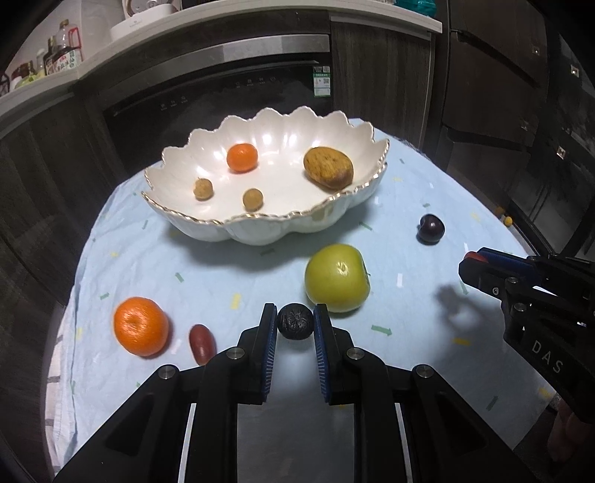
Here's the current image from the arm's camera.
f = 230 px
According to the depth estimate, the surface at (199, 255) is 0.21 m from the camera.
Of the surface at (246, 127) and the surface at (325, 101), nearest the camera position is the surface at (246, 127).
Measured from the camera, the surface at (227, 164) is 0.31 m away.
